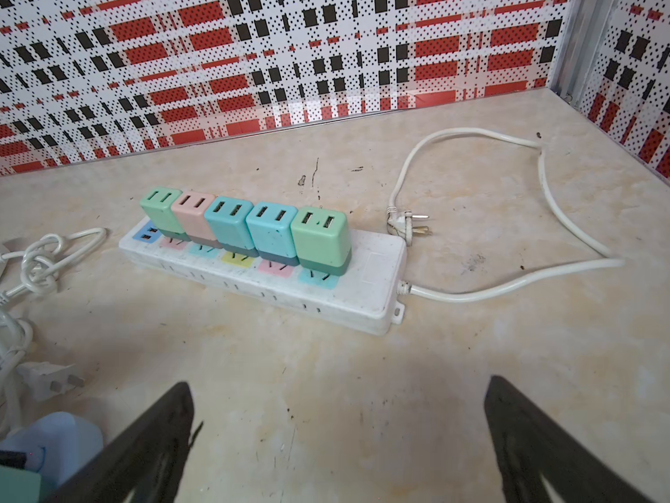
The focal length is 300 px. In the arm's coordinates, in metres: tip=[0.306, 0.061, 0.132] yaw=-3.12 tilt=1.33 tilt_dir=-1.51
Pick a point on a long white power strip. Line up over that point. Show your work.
Long white power strip: at (355, 300)
Where the gripper would land: (369, 494)
Gap right in the picture ~ 0.001 m
Gap up in the picture ~ 0.103 m
Picture right, in the arm's axes = (cos(yaw), sin(yaw)) = (cos(-3.12), sin(-3.12)) = (-1.000, -0.022)
Picture up, in the arm's axes = (-sin(yaw), cos(yaw)) = (0.022, -1.000)
Move = gap right * picture right + gap up * picture up = 0.001 * (-1.000, -0.022) + 0.103 * (0.022, -1.000) = (0.001, -0.103) m
New position = tip + move = (0.306, 0.061) + (0.001, -0.103) = (0.307, -0.042) m
Distance to move = sqrt(0.001**2 + (-0.103)**2) = 0.103 m
Lined up already (within 0.02 m)? 0.103 >= 0.02, so no
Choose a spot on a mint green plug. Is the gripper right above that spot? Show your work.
Mint green plug: at (319, 227)
Where the gripper would land: (369, 494)
Gap right in the picture ~ -0.018 m
Gap up in the picture ~ 0.131 m
Picture right, in the arm's axes = (cos(yaw), sin(yaw)) = (cos(-3.12), sin(-3.12)) = (-1.000, -0.022)
Picture up, in the arm's axes = (-sin(yaw), cos(yaw)) = (0.022, -1.000)
Move = gap right * picture right + gap up * picture up = -0.018 * (-1.000, -0.022) + 0.131 * (0.022, -1.000) = (0.021, -0.131) m
New position = tip + move = (0.306, 0.061) + (0.021, -0.131) = (0.327, -0.070) m
Distance to move = sqrt(0.021**2 + (-0.131)**2) = 0.133 m
Lined up (within 0.02 m)? 0.133 >= 0.02, so no
